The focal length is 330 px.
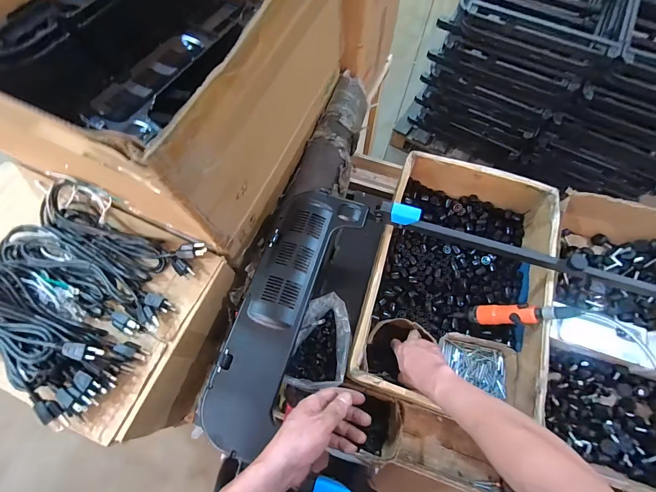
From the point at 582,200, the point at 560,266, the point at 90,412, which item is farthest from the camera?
the point at 582,200

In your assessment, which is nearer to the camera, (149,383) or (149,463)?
(149,383)

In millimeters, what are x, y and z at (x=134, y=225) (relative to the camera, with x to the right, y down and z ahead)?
(-373, -39, 640)

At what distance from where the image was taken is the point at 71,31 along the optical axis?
0.551 metres

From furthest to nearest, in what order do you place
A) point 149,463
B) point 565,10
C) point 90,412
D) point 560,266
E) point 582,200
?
point 565,10
point 149,463
point 582,200
point 560,266
point 90,412

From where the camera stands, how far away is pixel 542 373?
0.602m

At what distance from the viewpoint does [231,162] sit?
515 mm

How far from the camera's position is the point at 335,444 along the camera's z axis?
0.495 meters

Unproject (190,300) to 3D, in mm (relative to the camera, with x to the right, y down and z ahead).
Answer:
(-252, 99, 607)

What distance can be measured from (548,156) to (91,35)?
5.778 ft

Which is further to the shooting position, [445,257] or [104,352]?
[445,257]

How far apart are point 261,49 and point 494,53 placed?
1126 mm

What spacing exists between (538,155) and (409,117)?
2.092 feet

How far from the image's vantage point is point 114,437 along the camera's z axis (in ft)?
1.698

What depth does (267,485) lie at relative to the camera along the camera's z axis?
0.397 metres

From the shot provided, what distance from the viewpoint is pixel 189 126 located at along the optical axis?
405 mm

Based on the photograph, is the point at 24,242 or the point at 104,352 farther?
the point at 24,242

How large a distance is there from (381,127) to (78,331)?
1695 millimetres

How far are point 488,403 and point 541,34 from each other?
124.8cm

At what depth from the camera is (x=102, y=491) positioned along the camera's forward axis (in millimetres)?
1340

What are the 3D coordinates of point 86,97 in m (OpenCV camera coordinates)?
(-0.420, -0.259, 0.577)

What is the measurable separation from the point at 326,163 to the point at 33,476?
1782 mm

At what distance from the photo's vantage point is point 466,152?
168.9 centimetres
